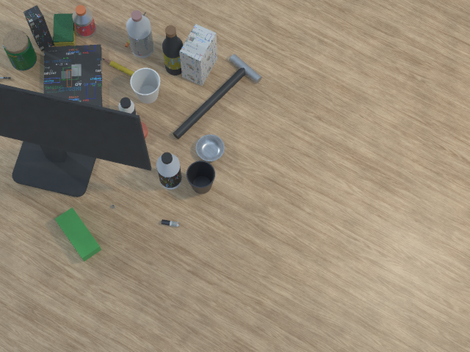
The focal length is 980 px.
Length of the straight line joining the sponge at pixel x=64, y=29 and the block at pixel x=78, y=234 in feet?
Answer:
2.1 ft
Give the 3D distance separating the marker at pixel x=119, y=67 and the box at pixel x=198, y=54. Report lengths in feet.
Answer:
0.9 ft
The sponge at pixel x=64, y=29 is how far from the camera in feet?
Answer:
9.6 ft
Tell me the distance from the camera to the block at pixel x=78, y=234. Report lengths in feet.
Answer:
8.9 ft
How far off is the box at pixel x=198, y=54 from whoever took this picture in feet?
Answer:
9.0 ft
